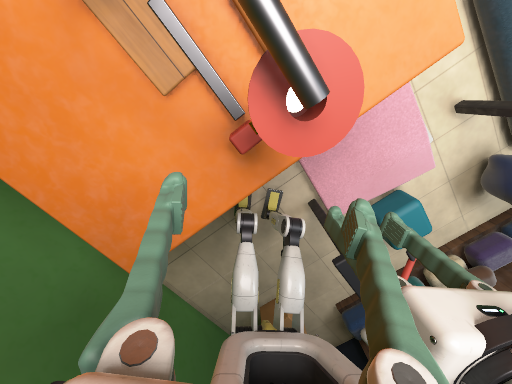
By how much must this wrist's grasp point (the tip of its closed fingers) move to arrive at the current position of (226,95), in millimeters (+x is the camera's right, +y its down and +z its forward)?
(-82, -247, 366)

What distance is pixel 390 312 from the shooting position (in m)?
0.09

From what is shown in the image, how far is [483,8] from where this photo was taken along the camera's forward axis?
106.3 centimetres

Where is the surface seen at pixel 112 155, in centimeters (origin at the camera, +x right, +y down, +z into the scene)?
(-38.9, -9.9, 59.7)

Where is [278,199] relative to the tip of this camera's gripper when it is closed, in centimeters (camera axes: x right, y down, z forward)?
(14.1, 4.1, 128.7)

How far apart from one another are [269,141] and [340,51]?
151mm

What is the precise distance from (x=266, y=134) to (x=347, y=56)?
5.90 inches

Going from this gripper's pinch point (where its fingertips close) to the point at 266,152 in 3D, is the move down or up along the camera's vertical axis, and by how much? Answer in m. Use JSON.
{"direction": "up", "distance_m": 0.121}

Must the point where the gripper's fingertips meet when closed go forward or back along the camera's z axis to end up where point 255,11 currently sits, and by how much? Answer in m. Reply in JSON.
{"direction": "forward", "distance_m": 0.049}

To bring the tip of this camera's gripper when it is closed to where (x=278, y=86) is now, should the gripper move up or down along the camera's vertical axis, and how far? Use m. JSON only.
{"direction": "up", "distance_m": 0.156}

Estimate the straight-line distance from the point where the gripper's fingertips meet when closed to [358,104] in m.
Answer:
0.25

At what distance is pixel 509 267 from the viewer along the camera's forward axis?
1.61 metres

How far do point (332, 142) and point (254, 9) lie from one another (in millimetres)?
203

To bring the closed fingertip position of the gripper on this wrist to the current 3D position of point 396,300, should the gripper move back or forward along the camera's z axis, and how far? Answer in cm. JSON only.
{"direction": "back", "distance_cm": 8.5}

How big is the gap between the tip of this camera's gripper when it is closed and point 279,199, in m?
1.30

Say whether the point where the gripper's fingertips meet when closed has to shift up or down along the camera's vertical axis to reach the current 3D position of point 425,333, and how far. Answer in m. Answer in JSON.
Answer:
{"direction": "down", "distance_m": 0.075}

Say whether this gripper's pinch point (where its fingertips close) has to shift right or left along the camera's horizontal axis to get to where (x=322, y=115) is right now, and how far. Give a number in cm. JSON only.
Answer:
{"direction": "right", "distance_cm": 9.0}

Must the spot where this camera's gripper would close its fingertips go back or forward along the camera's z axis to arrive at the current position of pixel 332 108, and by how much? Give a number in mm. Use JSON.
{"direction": "forward", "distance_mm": 149}

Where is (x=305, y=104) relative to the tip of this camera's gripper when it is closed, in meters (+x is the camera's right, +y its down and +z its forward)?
(0.052, -0.116, 0.093)

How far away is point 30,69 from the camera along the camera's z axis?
507mm
